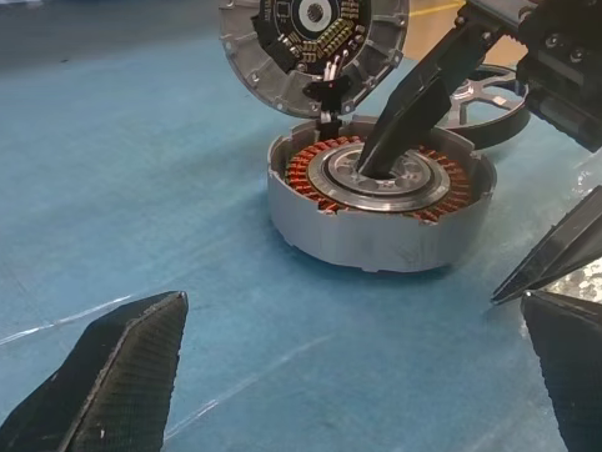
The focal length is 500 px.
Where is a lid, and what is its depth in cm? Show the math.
Position in the image: (296, 16)
Endpoints: (221, 39), (404, 39)
Apparent size = 404 − 221 = 183 px
Actual size ≈ 8.2 cm
Distance = focal length × actual size ÷ apparent size = 500 × 8.2 ÷ 183 = 22.4 cm
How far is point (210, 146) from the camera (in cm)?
27.8
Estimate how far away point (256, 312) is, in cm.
17.9
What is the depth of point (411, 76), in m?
0.201
